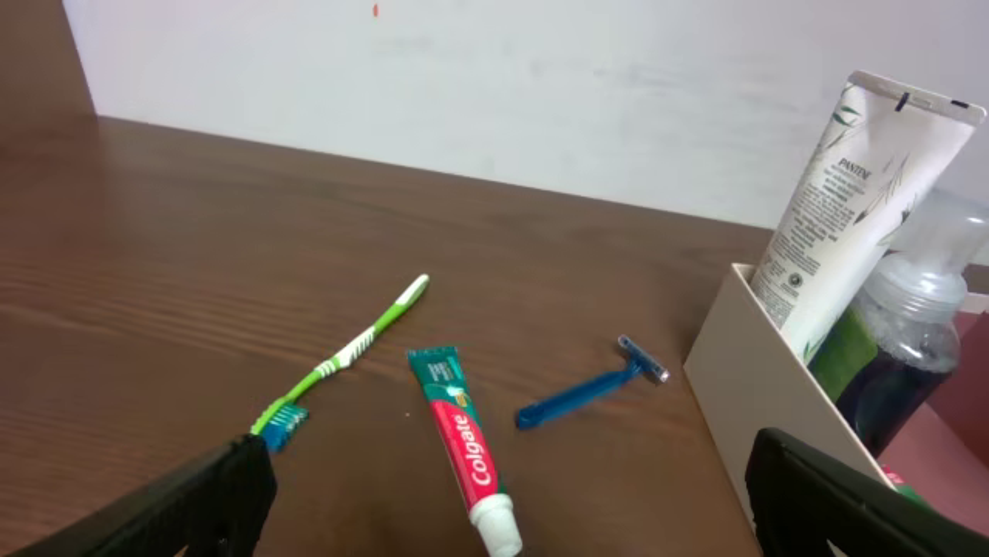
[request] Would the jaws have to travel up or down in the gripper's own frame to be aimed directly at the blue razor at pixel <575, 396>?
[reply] Go down.
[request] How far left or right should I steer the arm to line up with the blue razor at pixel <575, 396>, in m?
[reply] 0.051 m right, approximately.
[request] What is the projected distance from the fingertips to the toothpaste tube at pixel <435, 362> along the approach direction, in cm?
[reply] 19.7 cm.
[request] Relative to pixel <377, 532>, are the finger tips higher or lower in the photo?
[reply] In the photo, the finger tips appear higher than pixel <377, 532>.
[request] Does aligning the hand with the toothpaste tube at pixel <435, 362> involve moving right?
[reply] No.
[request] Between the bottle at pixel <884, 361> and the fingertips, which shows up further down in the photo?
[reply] In the photo, the fingertips appear further down.
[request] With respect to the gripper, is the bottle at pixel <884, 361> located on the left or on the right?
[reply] I'd say right.
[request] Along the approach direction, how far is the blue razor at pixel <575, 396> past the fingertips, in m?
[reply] Roughly 0.187 m.
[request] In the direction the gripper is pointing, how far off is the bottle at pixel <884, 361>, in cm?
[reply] Close to 14.5 cm.
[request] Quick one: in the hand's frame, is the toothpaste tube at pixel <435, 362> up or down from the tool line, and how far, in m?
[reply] You'd move 0.119 m down.
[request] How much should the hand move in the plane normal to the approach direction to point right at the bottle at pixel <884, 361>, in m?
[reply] Shift 0.204 m right and 0.081 m down.
